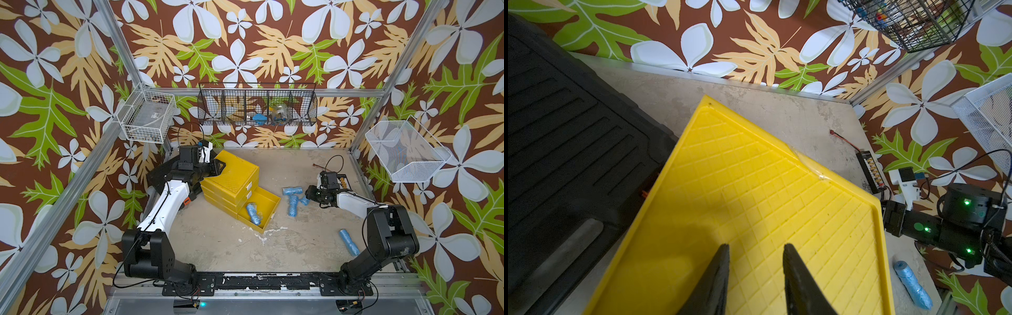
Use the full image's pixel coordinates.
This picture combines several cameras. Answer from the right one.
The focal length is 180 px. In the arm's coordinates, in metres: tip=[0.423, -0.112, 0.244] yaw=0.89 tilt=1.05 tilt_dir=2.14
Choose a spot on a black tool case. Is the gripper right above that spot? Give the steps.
Black tool case: pixel (562, 136)
Where the gripper would land: (748, 254)
Error right in the picture ≈ -0.164 m
Error up in the picture ≈ 0.107 m
Picture right, in the arm's axes = (cos(yaw), sin(yaw)) = (cos(0.89), sin(0.89)) = (0.629, 0.777)
Picture up, in the arm's axes = (-sin(yaw), cos(yaw)) = (-0.777, 0.629)
Move = error right × picture right + error up × picture up = -0.164 × (0.629, 0.777) + 0.107 × (-0.777, 0.629) = (-0.186, -0.060) m
Goal = tip + move = (0.423, -0.112) + (-0.186, -0.060) = (0.237, -0.172) m
Length of the move = √((-0.186)² + (-0.060)²) = 0.195 m
Lined up (within 0.02 m)? 0.195 ≥ 0.02, so no
